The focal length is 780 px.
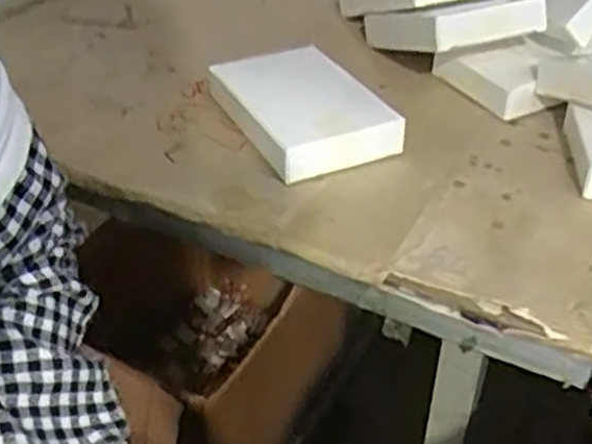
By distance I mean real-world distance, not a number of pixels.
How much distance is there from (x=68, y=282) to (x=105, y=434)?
0.224 feet

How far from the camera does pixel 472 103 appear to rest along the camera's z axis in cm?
47.9

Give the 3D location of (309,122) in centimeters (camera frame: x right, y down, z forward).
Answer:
(0.7, -5.3, 41.7)

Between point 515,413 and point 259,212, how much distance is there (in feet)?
2.615

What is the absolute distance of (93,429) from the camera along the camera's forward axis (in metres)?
0.335

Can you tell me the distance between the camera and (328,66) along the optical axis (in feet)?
1.547

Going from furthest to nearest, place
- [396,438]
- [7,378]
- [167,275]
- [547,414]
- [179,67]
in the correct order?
[167,275], [396,438], [547,414], [179,67], [7,378]

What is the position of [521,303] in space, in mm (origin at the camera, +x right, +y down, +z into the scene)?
(96, 35, 332)

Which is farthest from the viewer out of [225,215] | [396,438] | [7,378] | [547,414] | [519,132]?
[396,438]

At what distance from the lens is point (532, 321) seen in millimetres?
327

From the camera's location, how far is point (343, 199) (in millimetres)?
398

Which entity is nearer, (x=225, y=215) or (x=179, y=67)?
(x=225, y=215)

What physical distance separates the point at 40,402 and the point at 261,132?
19.0 centimetres

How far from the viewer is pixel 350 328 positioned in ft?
3.939

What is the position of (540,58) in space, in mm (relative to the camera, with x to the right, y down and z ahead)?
(150, -100, 477)

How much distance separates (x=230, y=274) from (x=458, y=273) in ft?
2.945

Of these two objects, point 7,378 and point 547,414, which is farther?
point 547,414

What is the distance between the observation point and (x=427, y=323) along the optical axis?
354mm

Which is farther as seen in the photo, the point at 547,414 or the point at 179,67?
the point at 547,414

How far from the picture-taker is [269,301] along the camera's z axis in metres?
1.213

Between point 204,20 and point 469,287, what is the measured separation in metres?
0.329

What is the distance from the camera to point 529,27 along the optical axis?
460 mm

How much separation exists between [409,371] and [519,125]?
752 millimetres
